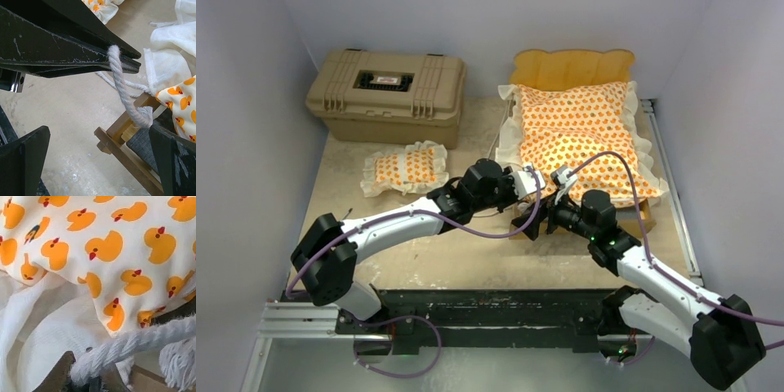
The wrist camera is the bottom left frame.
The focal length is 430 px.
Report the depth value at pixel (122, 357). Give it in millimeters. 109 millimeters
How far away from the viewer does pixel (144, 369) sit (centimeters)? 21.5 centimeters
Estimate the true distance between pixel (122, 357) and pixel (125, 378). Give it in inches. 4.0 inches
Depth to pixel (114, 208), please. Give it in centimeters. 20.6 centimeters
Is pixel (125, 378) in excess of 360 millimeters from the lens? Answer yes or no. no
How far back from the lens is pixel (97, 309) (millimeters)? 209 millimeters
